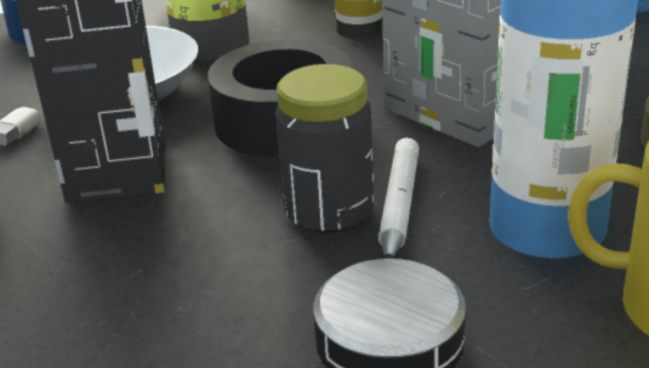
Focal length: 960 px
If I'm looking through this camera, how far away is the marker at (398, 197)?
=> 66.4 cm
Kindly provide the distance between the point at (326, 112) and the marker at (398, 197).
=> 9.1 cm
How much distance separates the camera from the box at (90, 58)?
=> 65.6 cm
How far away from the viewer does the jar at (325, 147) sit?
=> 62.1 cm
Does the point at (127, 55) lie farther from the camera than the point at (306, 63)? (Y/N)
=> N
